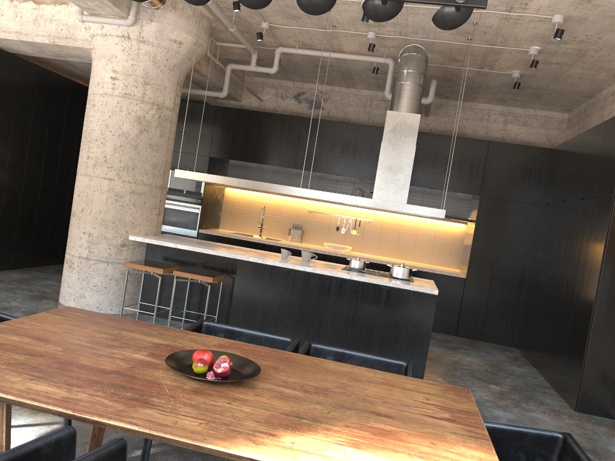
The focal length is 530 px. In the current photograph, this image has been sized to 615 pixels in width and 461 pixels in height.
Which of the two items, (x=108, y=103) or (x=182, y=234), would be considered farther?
(x=182, y=234)

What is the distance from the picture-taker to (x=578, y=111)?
824 cm

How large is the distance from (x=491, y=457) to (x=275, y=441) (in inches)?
32.6

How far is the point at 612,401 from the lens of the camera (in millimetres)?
5222

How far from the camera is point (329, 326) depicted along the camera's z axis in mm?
5713

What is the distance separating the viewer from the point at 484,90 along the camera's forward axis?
26.8ft

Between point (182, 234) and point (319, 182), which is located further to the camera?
point (319, 182)

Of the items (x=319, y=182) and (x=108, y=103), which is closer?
(x=108, y=103)

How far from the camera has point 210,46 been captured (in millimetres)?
7656

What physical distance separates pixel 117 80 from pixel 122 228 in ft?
5.56

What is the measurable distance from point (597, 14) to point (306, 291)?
3.90 m

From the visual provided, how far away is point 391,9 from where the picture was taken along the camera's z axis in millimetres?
2385

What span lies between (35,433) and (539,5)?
5.36 metres

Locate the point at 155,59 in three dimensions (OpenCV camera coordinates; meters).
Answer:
(-1.76, -1.97, 6.14)

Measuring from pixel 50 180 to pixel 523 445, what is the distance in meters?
7.95

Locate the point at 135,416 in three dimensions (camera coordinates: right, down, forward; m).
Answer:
(-0.60, 0.65, 1.87)

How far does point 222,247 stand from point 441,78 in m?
4.14

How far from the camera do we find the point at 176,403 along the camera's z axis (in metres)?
2.05

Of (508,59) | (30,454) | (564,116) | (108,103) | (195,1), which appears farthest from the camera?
(564,116)

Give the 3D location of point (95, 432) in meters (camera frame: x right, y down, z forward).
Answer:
(-1.14, 1.09, 2.88)

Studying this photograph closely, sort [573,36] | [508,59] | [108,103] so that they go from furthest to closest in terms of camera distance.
[508,59]
[108,103]
[573,36]

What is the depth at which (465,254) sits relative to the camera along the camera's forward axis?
340 inches

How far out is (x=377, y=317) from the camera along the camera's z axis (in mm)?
5620
